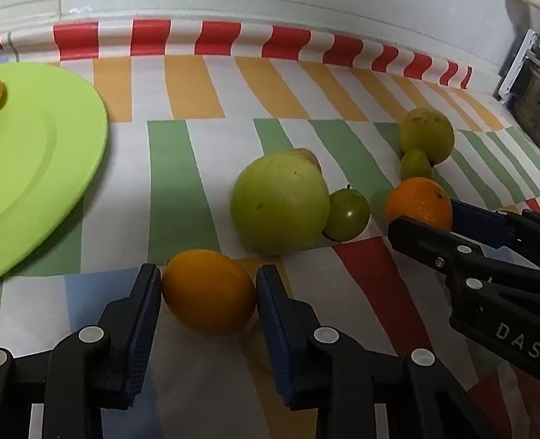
For this image, determine the depth of pixel (198, 35). [m] Number only.
0.268

Work out how far pixel (357, 272) is from the camera's viewpoint. [m] Number only.
0.176

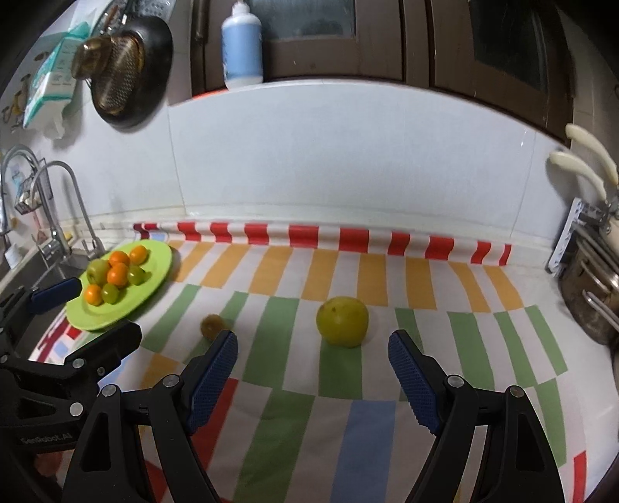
For this image, determine the depth of pixel (235, 457). [m] Number only.
0.133

Work out how far pixel (418, 366) is from the camera's viewpoint. [m] Number only.
0.081

